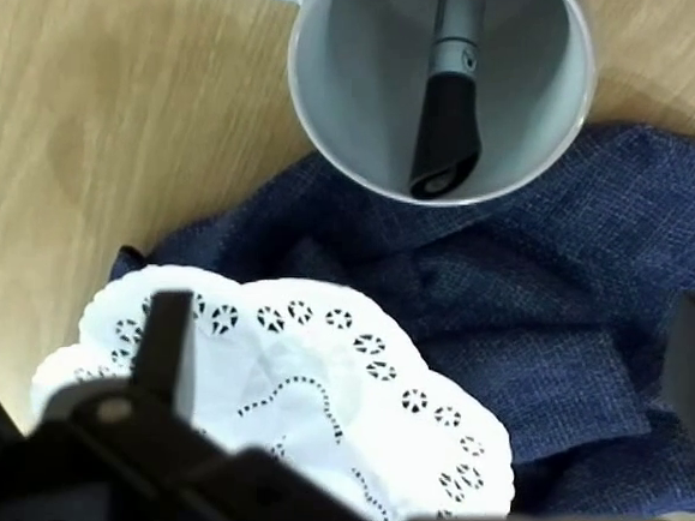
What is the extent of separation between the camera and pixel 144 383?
124mm

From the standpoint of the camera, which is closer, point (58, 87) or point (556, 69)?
point (556, 69)

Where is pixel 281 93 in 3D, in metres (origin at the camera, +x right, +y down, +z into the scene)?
(-0.031, -0.078, 0.407)

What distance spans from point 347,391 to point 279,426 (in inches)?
1.48

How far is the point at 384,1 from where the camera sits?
0.344 meters

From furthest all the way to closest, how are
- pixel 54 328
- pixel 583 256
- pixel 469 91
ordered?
pixel 54 328, pixel 583 256, pixel 469 91

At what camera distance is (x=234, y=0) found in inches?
15.07

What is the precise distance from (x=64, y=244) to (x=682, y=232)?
1.038ft

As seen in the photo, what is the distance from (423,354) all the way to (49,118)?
219 millimetres

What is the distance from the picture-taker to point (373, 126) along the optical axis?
30.5cm

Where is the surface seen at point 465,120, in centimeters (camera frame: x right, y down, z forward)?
(3.7, -4.4, 28.3)

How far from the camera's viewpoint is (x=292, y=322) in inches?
15.07

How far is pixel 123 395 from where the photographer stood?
11.7 cm

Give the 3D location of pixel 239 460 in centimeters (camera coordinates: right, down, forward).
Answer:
(-1.2, 2.2, 9.8)

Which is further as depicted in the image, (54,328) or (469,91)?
(54,328)

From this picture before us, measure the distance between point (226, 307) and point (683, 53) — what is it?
21.8 centimetres

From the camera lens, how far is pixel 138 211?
0.460 meters

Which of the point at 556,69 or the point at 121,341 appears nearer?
the point at 556,69

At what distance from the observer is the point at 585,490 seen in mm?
460

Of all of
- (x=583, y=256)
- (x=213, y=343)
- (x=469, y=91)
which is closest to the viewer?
(x=469, y=91)

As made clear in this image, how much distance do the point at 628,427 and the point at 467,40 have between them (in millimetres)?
237

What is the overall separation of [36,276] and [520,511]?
29.7 centimetres

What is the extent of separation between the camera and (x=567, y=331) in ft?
1.374
